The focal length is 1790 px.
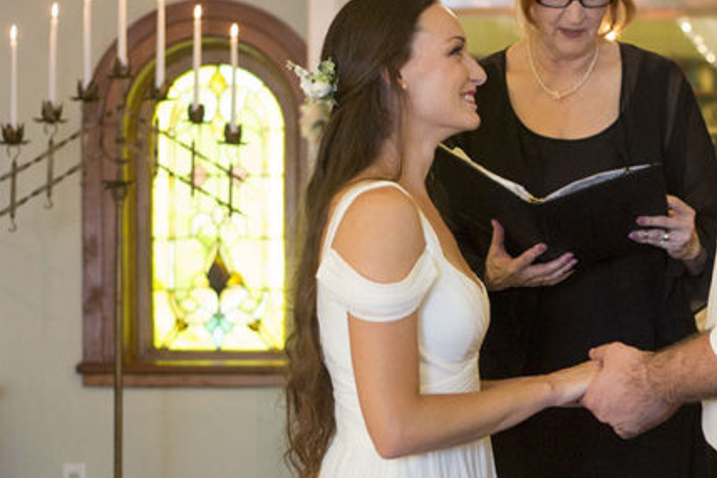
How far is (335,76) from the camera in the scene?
2549 mm

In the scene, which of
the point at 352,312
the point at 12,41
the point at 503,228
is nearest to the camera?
the point at 352,312

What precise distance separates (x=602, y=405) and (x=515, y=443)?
0.75 meters

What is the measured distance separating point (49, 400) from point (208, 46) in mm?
1330

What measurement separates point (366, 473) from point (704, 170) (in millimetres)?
1177

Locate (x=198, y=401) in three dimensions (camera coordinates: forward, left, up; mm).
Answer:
(6181, 546, -557)

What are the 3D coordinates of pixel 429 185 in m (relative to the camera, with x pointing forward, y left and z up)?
(3.14, -0.13, 0.09)

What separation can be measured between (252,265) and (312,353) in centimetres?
379

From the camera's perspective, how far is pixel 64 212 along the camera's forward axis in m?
6.19

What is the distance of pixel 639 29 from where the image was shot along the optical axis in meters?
5.69

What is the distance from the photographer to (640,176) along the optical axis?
2.86 meters

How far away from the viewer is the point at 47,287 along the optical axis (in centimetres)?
620

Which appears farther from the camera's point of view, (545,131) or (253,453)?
(253,453)

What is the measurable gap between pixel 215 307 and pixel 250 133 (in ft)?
2.02

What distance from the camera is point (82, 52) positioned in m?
6.21

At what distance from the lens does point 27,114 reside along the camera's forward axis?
20.4 ft

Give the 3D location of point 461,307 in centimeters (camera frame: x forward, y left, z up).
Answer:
(239, -14, -9)

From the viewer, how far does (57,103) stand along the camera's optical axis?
20.0 feet

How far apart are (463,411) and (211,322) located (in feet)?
13.0

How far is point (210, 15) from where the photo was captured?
20.3 ft

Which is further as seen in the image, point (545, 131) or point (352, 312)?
point (545, 131)

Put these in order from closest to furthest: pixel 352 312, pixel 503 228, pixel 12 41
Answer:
pixel 352 312, pixel 503 228, pixel 12 41

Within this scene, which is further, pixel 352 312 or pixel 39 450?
pixel 39 450
